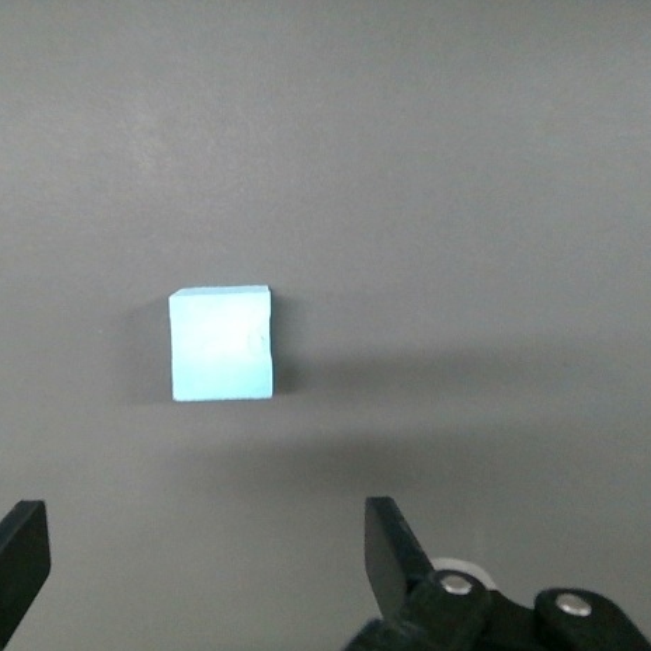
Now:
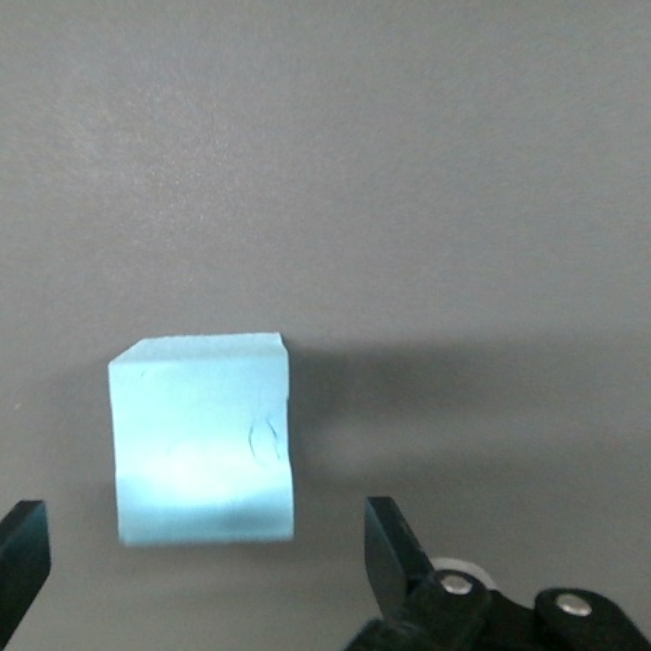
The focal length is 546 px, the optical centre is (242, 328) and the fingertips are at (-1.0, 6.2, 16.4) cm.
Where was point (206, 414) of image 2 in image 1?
[225, 326]
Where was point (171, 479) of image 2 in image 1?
[204, 363]
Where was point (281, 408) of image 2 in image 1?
[266, 323]
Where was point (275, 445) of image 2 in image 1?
[262, 344]
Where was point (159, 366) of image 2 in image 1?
[198, 298]
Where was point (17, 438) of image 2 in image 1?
[99, 353]
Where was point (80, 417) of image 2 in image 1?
[141, 339]
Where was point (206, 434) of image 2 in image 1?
[225, 335]
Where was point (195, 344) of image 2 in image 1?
[216, 290]
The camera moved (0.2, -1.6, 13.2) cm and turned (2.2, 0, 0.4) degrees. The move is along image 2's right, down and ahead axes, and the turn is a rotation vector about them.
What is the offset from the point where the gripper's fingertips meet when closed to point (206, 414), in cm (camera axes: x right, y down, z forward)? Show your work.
Same point in image 1: (225, 326)
Lens distortion: small
Corrected for the turn = (225, 326) rotated by (-2.2, 0, -0.4) degrees = (225, 347)
Disparity in y = 347 - 414 = -67 px
Pixels from centre = 347 - 328 = 19 px
Depth = (focal length × move down - pixels from centre × move ahead) / disparity = (546 × (-1.6) - 19 × 13.2) / (-67) = (-873.6 - 250.8) / (-67) = -1124.4 / (-67) = 16.8 cm
Right of the camera = (x - centre x) × depth / focal length = (206 - 242) × 16.8 / 546 = -1.1 cm
Down from the camera = (y - centre y) × depth / focal length = (414 - 328) × 16.8 / 546 = 2.6 cm
Offset = (right, down, depth) - fingertips = (-1.1, 2.6, 16.8) - (-1.0, 6.2, 16.4) = (-0.1, -3.6, 0.4) cm
Between the fingers? no
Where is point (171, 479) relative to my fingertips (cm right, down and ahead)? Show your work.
Same point in image 1: (204, 363)
Lens distortion: small
Corrected for the turn = (204, 363) rotated by (-2.2, 0, -0.4) degrees = (204, 384)
Disparity in y = 384 - 479 = -95 px
Pixels from centre = 384 - 328 = 56 px
Depth = (focal length × move down - pixels from centre × move ahead) / disparity = (546 × (-1.6) - 56 × 13.2) / (-95) = (-873.6 - 739.2) / (-95) = -1612.8 / (-95) = 17.0 cm
Right of the camera = (x - centre x) × depth / focal length = (171 - 242) × 17.0 / 546 = -2.2 cm
Down from the camera = (y - centre y) × depth / focal length = (479 - 328) × 17.0 / 546 = 4.7 cm
Offset = (right, down, depth) - fingertips = (-2.2, 4.7, 17.0) - (-1.0, 6.2, 16.4) = (-1.2, -1.5, 0.6) cm
Between the fingers? maybe
